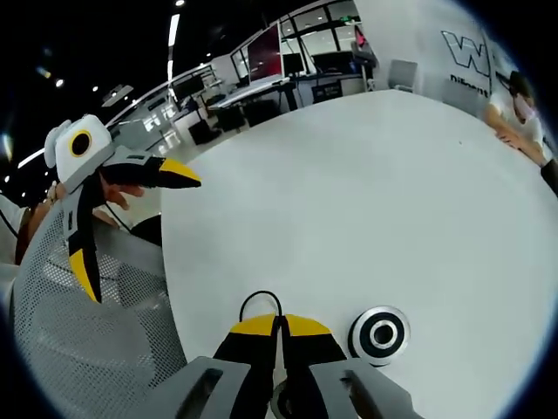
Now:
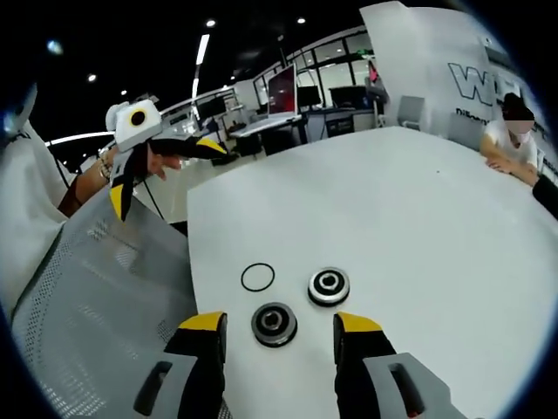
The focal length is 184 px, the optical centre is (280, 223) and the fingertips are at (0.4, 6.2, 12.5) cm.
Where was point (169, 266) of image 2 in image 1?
[145, 292]
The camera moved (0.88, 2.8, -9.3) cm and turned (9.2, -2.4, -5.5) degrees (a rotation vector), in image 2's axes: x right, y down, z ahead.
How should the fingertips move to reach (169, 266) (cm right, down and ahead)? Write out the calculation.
Match in image 1: (145, 292)
Lens distortion: too large to triangulate
Depth by eye ≈ 25.1 cm
Right of the camera ≈ -17.8 cm
Down from the camera ≈ 6.9 cm
Offset = (right, down, depth) - fingertips = (-17.8, 6.9, 25.1) - (0.4, 6.2, 12.5) = (-18.2, 0.7, 12.6) cm
Between the fingers? no
